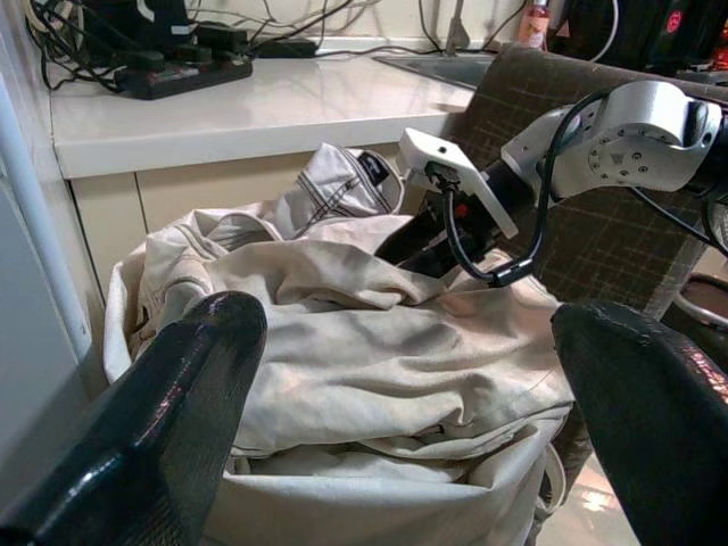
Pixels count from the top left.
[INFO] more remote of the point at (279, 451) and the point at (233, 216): the point at (233, 216)
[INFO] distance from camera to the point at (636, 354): 7.7 cm
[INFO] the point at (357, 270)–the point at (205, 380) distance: 26.2 cm
